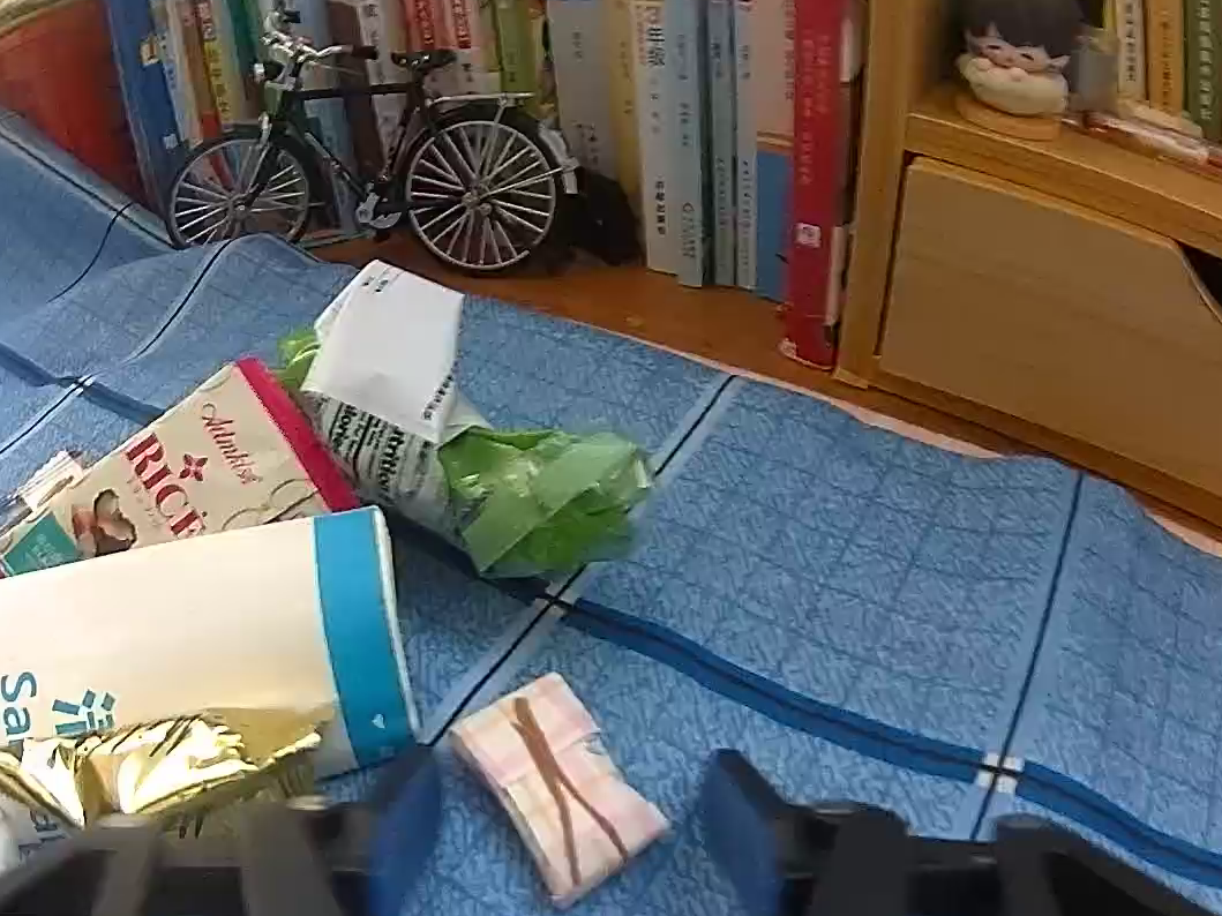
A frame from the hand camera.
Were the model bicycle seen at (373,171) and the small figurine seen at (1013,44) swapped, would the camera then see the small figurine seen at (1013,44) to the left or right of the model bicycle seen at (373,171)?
left
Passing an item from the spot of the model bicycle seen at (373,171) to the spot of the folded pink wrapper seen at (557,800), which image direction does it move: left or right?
right
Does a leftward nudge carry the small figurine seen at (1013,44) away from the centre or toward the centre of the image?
toward the centre
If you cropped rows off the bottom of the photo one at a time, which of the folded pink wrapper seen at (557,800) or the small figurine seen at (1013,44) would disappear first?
the folded pink wrapper
